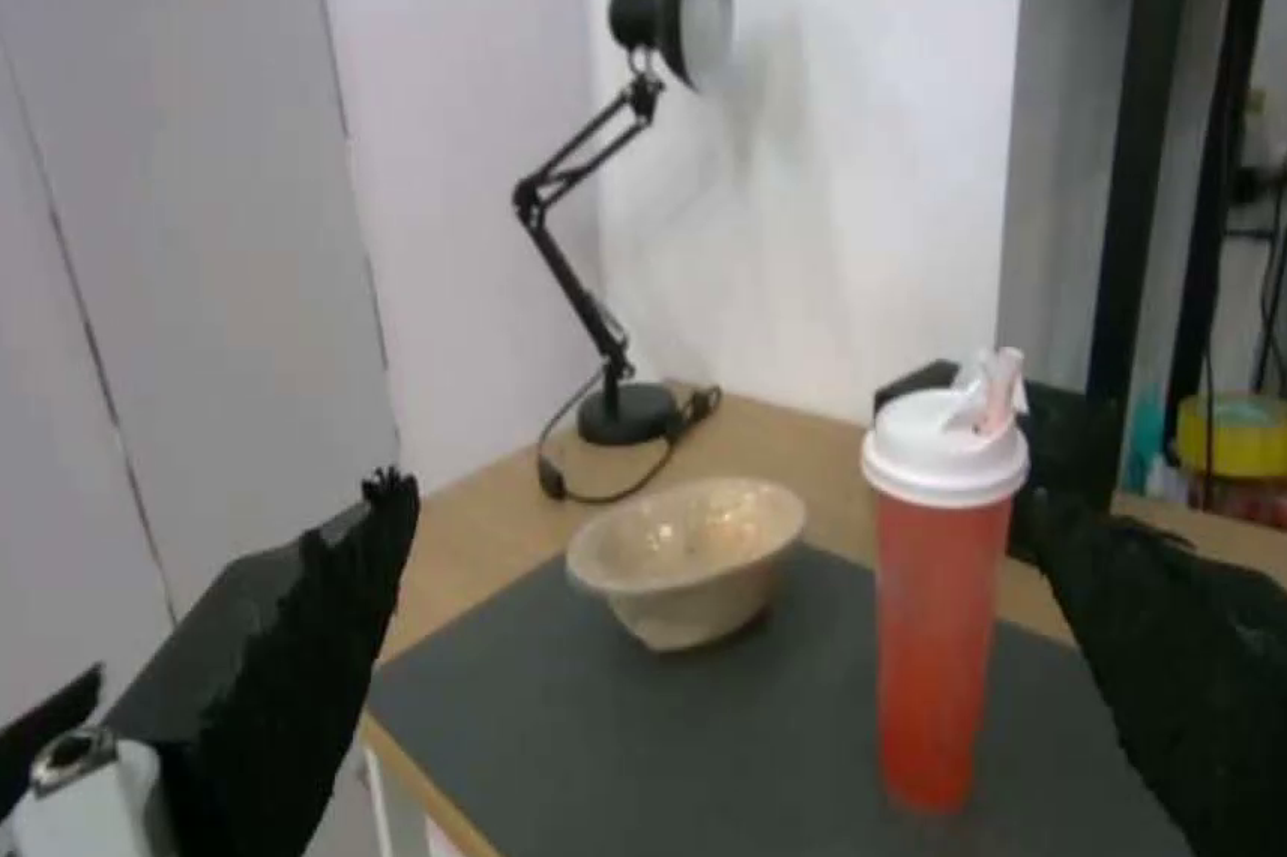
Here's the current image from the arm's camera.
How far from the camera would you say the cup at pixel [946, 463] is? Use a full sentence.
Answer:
The range from the camera to the cup at pixel [946, 463] is 38.6 cm.
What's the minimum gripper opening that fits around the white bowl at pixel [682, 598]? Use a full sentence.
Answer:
Measured across, the white bowl at pixel [682, 598] comes to 18.1 cm.
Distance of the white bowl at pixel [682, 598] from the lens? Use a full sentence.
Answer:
The white bowl at pixel [682, 598] appears at a camera distance of 57.5 cm.
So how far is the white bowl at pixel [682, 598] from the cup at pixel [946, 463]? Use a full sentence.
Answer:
The distance from the white bowl at pixel [682, 598] to the cup at pixel [946, 463] is 24.3 cm.
